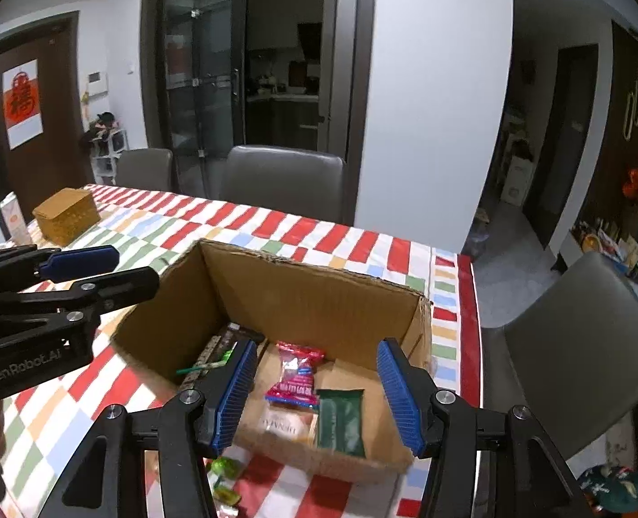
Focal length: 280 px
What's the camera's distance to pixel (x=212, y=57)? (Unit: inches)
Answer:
about 49.5 inches
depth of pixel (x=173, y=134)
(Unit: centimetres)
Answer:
about 168.5 centimetres
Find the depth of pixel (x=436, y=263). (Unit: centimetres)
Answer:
about 51.2 centimetres
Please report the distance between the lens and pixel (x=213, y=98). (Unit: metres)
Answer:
about 1.434 metres
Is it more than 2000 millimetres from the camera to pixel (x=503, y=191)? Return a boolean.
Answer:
true
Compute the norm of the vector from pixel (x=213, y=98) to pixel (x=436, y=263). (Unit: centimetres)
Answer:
about 163.1 centimetres
